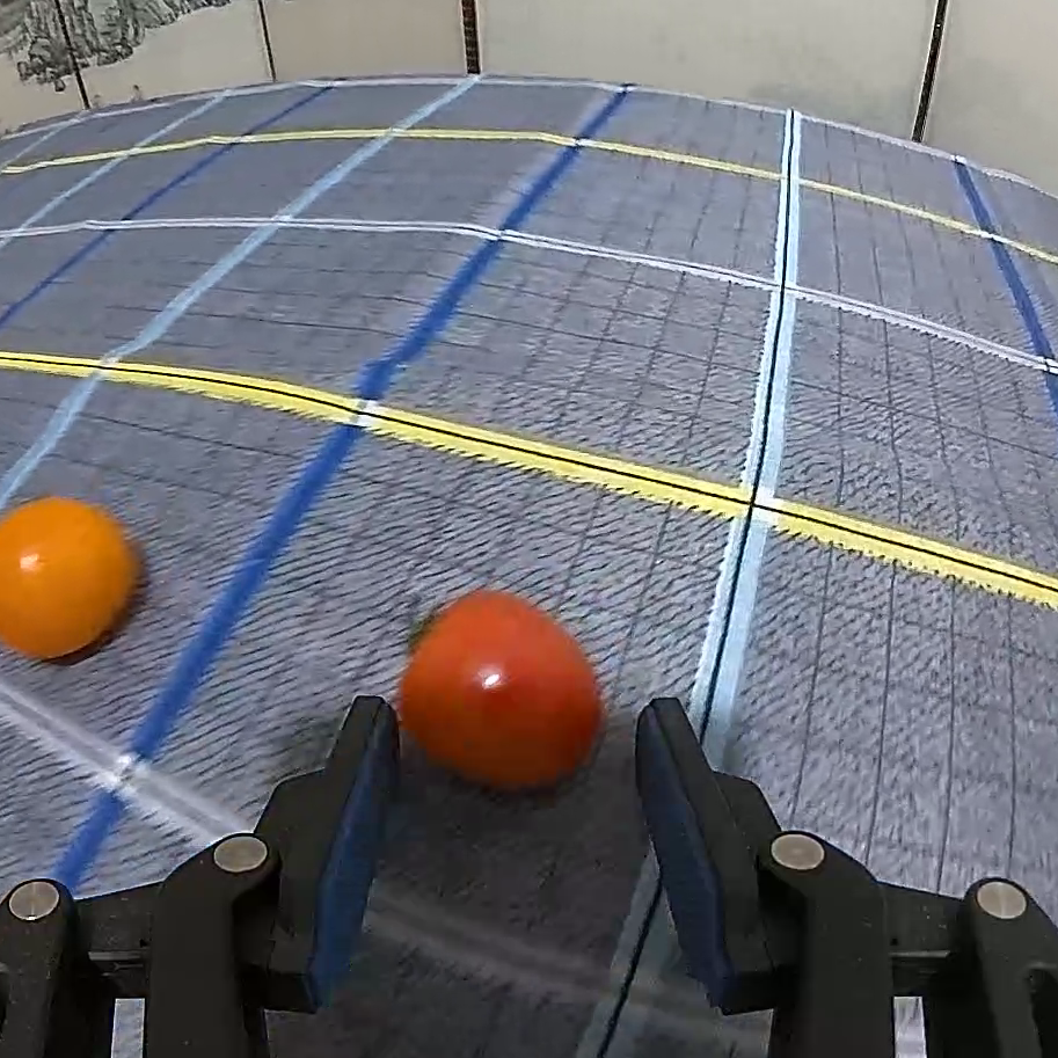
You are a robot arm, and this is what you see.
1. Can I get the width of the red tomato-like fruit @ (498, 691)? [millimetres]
About 33 mm, judging by the image.
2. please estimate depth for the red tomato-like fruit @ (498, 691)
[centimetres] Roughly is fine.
Its depth is about 11 cm.
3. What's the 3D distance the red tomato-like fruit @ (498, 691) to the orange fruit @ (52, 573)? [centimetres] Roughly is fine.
Looks like 10 cm.
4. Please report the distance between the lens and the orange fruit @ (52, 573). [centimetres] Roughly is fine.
It's about 13 cm away.
